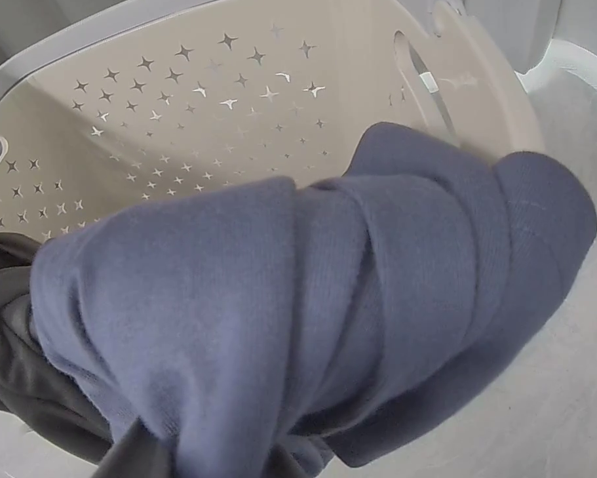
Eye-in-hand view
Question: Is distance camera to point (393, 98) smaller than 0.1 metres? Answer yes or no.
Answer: no

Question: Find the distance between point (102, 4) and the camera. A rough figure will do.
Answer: approx. 0.48 metres

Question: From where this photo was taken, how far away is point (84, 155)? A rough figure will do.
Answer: approx. 0.33 metres

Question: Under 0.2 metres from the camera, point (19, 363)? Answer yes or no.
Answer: yes

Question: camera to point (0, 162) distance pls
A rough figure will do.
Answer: approx. 0.24 metres

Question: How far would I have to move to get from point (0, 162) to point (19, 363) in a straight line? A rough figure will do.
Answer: approx. 0.26 metres

